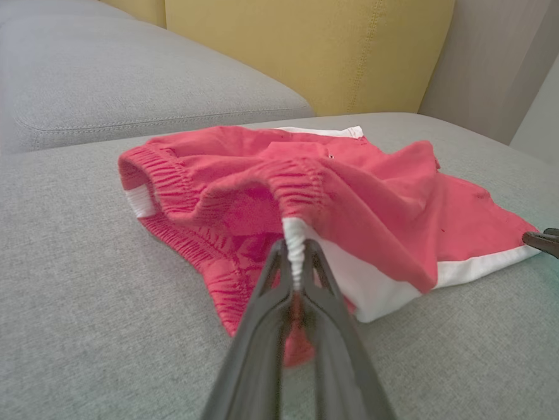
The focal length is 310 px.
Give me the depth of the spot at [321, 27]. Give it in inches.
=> It's 27.6 inches away.
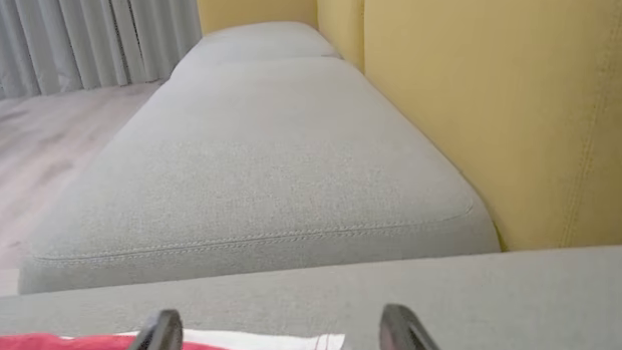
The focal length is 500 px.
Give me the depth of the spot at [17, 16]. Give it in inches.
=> It's 134.8 inches away.
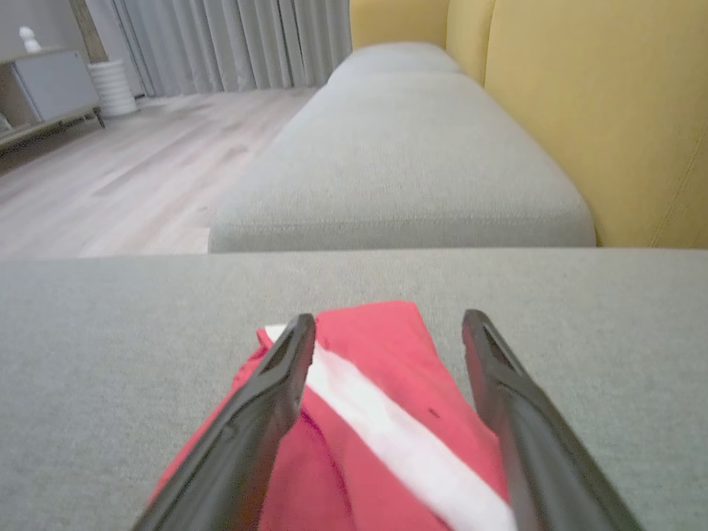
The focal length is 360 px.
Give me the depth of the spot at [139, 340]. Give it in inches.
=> It's 10.3 inches away.
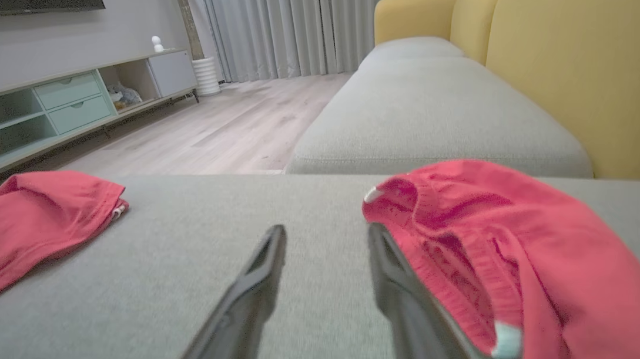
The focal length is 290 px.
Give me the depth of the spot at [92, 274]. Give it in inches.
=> It's 10.5 inches away.
